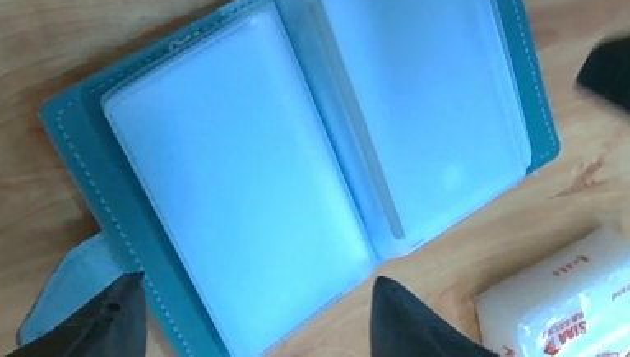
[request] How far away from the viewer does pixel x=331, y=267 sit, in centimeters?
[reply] Roughly 23.0 cm from the viewpoint.
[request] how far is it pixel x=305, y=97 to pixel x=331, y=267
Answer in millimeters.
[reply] Roughly 56 mm.
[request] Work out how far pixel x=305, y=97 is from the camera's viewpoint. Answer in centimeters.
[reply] I'd estimate 21.4 cm.
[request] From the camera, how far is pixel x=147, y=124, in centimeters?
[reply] 18.9 cm or so.
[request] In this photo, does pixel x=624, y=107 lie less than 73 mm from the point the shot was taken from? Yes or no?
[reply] no
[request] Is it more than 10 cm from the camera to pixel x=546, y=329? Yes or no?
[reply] yes
